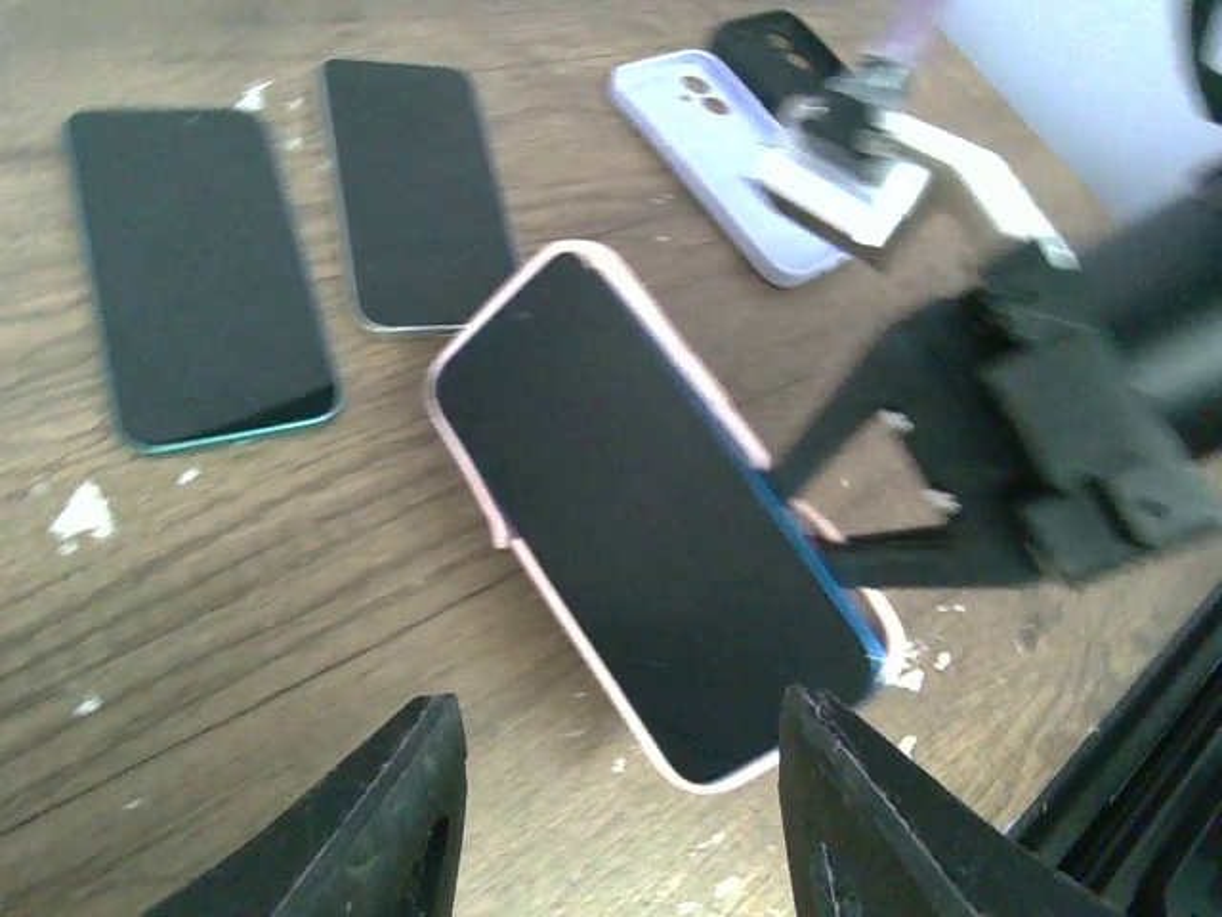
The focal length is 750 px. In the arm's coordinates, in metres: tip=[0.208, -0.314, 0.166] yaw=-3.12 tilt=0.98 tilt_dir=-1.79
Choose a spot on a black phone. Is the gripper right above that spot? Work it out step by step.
Black phone: pixel (680, 574)
Spot straight below the gripper: (452, 818)
Gap right in the image ≈ 0.045 m
Gap up in the image ≈ 0.057 m
Image right, in the arm's axes = (cos(yaw), sin(yaw)) = (cos(-3.12), sin(-3.12)) = (-1.000, -0.022)
Image up, in the arm's axes = (-sin(yaw), cos(yaw)) = (0.022, -1.000)
Move = gap right · image right + gap up · image up = 0.045 · (-1.000, -0.022) + 0.057 · (0.022, -1.000) = (-0.044, -0.058) m
Goal = tip + move = (0.208, -0.314) + (-0.044, -0.058) = (0.164, -0.372) m
Length of the move = √((-0.044)² + (-0.058)²) = 0.073 m
Lined up (within 0.02 m)? 0.073 ≥ 0.02, so no
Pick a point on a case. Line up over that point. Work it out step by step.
Case: pixel (684, 100)
Spot straight below the gripper: (452, 818)
Gap right in the image ≈ 0.090 m
Gap up in the image ≈ 0.361 m
Image right, in the arm's axes = (cos(yaw), sin(yaw)) = (cos(-3.12), sin(-3.12)) = (-1.000, -0.022)
Image up, in the arm's axes = (-sin(yaw), cos(yaw)) = (0.022, -1.000)
Move = gap right · image right + gap up · image up = 0.090 · (-1.000, -0.022) + 0.361 · (0.022, -1.000) = (-0.082, -0.363) m
Goal = tip + move = (0.208, -0.314) + (-0.082, -0.363) = (0.126, -0.677) m
Length of the move = √((-0.082)² + (-0.363)²) = 0.372 m
Lined up before moving (within 0.02 m)? 0.372 ≥ 0.02, so no
